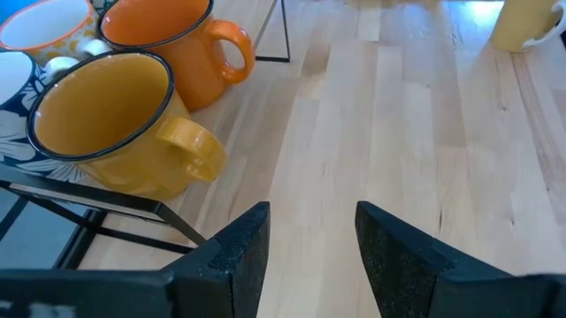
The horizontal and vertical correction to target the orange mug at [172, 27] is 14 cm to the left and 9 cm up.
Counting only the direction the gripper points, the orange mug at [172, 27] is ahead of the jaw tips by 25 cm.
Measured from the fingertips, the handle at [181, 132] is 14 cm away.
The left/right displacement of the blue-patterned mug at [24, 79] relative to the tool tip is 20 cm to the left.
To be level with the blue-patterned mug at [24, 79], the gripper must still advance 12 cm.
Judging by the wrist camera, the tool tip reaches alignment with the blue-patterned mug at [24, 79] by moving up.
